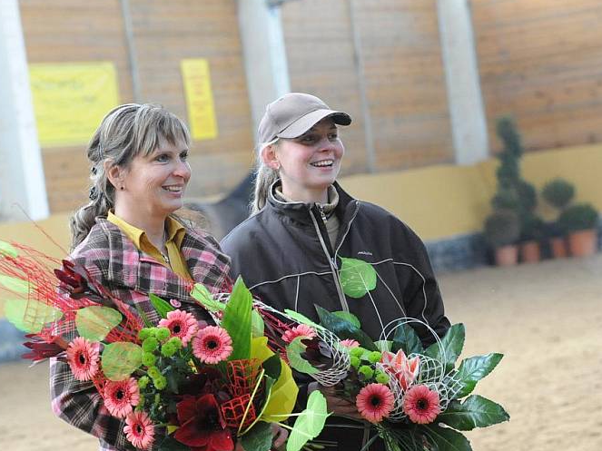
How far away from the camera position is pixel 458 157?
1688cm

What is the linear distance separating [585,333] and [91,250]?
6760 millimetres

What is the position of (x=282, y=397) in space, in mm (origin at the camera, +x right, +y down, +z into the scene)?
(-37, 353, 2072)

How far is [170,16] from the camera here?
42.6 ft

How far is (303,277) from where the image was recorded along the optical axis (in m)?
2.58

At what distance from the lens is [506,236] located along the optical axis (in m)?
15.4

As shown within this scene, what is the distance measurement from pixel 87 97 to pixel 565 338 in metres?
6.38

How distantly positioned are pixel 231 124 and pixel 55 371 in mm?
11543

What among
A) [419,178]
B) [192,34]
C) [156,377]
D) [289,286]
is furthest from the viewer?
[419,178]

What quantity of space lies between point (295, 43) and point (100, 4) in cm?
312

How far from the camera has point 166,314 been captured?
6.91ft

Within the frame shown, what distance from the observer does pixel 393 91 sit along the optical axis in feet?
52.1

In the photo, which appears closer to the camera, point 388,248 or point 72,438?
point 388,248

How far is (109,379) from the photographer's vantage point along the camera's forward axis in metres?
2.00

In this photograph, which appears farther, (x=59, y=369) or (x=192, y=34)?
(x=192, y=34)

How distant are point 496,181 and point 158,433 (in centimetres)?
1495

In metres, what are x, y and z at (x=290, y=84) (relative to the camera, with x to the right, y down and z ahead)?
(-0.15, -1.95, 13.97)

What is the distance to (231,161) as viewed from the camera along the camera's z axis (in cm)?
1349

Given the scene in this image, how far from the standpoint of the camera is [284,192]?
280 centimetres

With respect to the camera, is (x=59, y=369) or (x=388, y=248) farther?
(x=388, y=248)

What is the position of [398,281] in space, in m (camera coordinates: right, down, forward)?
(0.26, 0.15, 2.68)

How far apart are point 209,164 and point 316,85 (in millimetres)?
2359

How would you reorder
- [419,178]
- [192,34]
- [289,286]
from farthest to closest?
1. [419,178]
2. [192,34]
3. [289,286]
